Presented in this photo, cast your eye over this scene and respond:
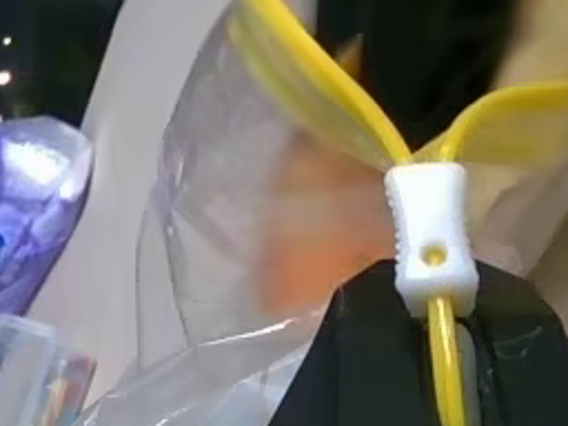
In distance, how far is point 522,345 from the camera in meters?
0.075

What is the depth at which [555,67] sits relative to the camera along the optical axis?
13.5 cm

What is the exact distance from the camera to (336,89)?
0.372 feet

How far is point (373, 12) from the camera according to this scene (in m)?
0.137

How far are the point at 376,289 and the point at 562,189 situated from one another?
6.5cm

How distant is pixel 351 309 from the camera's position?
8.1cm

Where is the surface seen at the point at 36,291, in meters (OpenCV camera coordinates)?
(-0.157, 0.051, 0.572)

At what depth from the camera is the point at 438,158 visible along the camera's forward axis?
3.88 inches

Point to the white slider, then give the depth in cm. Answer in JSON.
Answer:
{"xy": [429, 236], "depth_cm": 8.2}

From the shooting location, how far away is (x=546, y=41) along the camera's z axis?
135mm

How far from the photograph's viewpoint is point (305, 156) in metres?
0.139

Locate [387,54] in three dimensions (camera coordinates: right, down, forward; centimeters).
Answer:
(1.6, -2.5, 13.9)

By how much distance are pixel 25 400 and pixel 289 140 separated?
34.8 cm

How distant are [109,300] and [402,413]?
1.227ft

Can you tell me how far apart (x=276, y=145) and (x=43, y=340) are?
0.296 metres
